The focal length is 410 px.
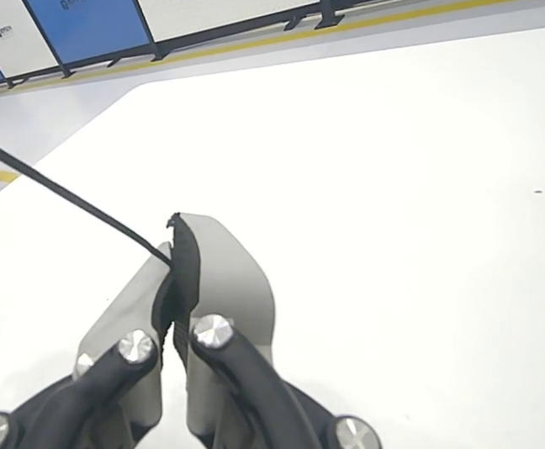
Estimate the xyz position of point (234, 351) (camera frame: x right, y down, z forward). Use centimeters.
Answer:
(-0.8, 2.8, 8.2)

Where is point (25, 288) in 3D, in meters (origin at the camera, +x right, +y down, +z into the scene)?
(-0.216, 0.057, 0.294)

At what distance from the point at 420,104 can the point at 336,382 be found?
25.7 centimetres

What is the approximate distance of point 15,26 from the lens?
3172mm

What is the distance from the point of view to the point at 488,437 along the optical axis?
0.548 ft

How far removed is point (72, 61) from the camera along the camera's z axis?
3.290m

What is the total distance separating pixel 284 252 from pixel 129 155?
0.265m

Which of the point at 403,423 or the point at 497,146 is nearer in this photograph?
the point at 403,423

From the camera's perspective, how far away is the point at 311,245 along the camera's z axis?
10.40 inches

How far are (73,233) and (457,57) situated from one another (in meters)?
0.390

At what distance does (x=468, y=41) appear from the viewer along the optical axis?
420 mm

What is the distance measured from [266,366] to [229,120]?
386 millimetres

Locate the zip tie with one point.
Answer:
(33, 174)

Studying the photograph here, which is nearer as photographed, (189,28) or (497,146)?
(497,146)

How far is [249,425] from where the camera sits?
2.89 inches

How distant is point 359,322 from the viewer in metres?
0.215

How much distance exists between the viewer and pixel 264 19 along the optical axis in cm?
250.9

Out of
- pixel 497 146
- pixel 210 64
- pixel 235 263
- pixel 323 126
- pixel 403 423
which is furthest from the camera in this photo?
pixel 210 64
